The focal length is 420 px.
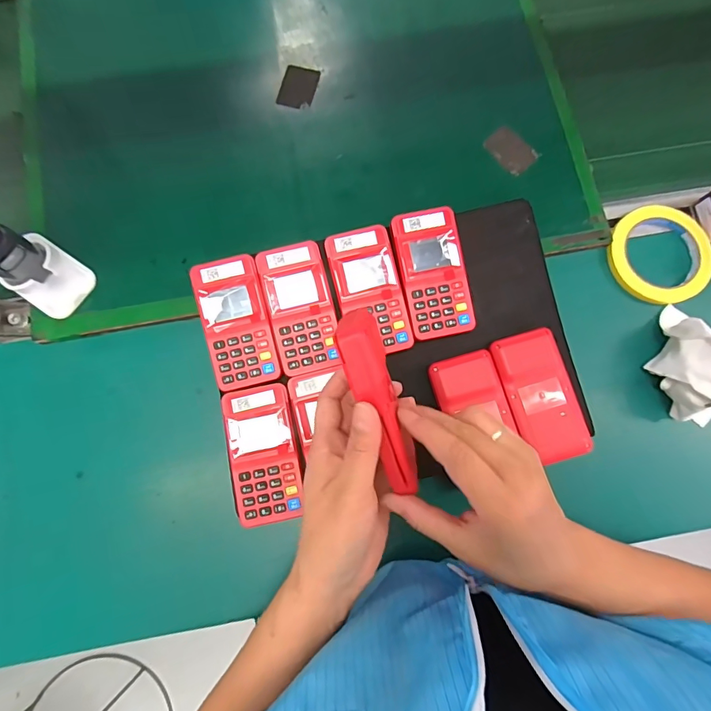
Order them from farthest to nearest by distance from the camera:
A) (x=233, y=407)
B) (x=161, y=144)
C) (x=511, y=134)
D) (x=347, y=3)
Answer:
(x=161, y=144)
(x=347, y=3)
(x=511, y=134)
(x=233, y=407)

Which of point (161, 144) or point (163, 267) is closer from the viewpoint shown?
point (163, 267)

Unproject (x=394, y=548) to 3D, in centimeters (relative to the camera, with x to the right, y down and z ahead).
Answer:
(3.4, 16.4, 36.0)

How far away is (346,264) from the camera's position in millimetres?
409

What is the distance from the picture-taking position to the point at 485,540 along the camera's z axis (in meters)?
0.262

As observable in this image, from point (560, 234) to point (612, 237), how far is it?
6.2 centimetres

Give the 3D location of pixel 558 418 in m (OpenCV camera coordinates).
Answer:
(0.190, 0.059, 0.398)

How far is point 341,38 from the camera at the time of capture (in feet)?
1.832

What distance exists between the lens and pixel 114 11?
65.6 centimetres

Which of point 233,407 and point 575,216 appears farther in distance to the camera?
point 575,216

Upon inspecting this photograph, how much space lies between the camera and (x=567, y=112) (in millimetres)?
496

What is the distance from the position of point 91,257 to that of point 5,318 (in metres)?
0.106

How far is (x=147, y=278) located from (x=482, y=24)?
529 mm

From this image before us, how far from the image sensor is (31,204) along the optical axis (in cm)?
46.9

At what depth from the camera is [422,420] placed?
27.2cm

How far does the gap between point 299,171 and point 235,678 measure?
46.1 centimetres

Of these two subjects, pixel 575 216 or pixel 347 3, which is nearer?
pixel 575 216

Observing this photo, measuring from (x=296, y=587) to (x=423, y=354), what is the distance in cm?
23.3

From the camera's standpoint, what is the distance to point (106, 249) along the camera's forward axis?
1.453 feet

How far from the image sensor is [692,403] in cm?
39.0

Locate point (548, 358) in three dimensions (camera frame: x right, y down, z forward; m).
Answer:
(0.186, 0.002, 0.408)

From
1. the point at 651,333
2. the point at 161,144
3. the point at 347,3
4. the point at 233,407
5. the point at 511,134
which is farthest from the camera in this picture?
the point at 161,144

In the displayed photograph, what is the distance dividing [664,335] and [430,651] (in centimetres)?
38.4
